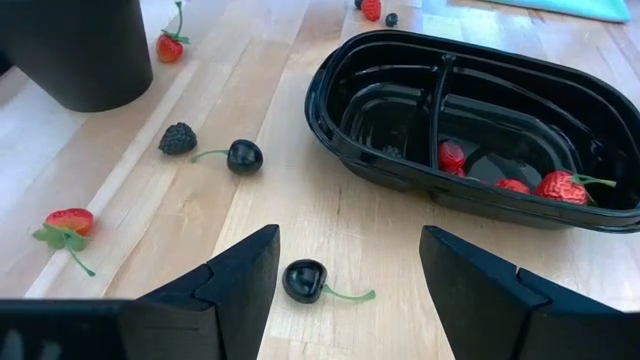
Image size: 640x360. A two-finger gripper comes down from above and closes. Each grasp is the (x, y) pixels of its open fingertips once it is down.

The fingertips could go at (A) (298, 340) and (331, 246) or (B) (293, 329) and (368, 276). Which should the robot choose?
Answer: A

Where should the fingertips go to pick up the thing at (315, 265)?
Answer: [[263, 284], [343, 288]]

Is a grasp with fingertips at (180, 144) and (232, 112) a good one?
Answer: No

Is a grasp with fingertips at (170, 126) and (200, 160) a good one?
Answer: Yes

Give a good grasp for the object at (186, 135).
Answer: [[158, 136], [205, 153]]

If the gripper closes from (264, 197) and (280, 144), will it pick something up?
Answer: No

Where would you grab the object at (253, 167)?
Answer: [[218, 171], [271, 157]]

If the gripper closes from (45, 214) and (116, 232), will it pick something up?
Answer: Yes

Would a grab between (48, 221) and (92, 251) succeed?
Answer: Yes

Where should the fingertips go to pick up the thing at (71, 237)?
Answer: [[55, 269], [87, 198]]

